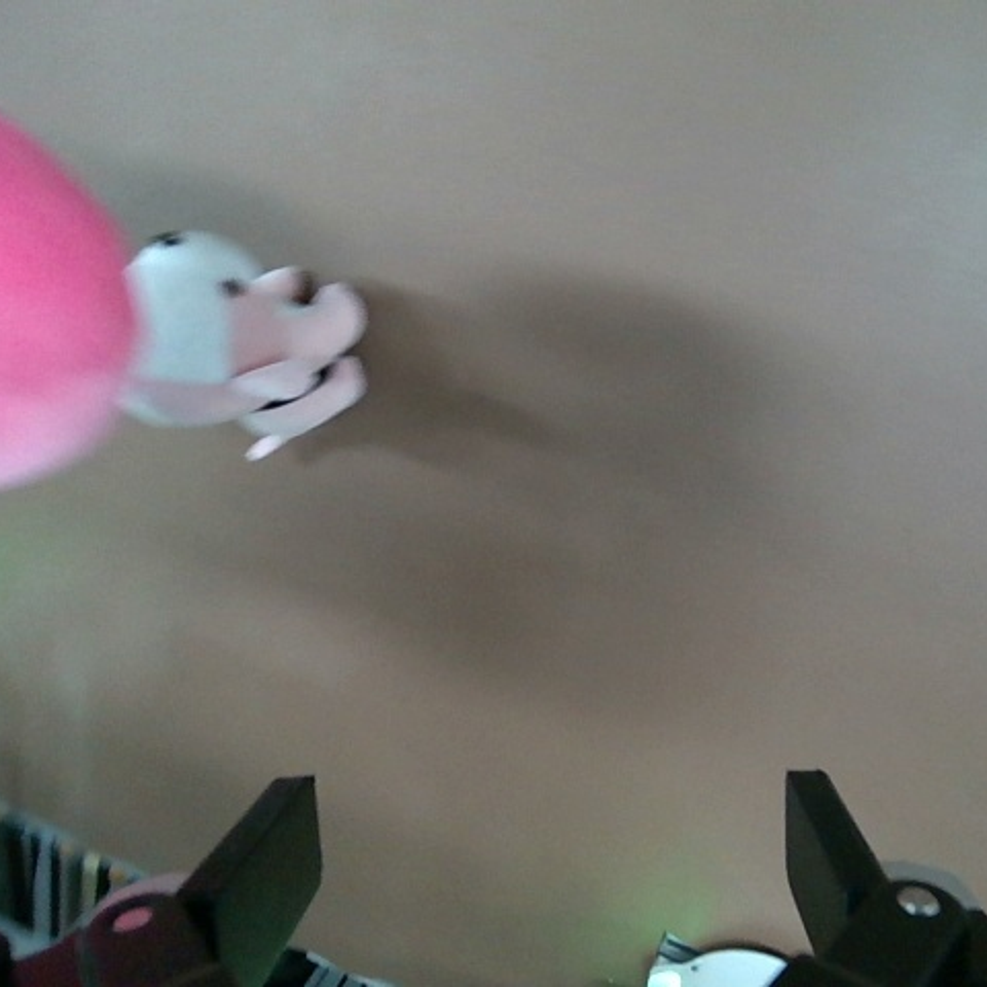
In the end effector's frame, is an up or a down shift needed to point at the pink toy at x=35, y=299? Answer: up
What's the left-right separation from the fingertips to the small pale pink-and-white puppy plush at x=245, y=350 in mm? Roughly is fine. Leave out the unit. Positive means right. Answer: -206
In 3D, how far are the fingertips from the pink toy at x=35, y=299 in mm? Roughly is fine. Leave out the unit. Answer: 234
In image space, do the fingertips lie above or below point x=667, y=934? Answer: above
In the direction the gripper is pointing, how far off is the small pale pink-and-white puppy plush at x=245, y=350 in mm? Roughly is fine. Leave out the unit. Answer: 337
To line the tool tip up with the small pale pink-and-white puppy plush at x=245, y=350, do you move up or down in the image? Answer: up
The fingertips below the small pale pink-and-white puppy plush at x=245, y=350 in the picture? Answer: yes
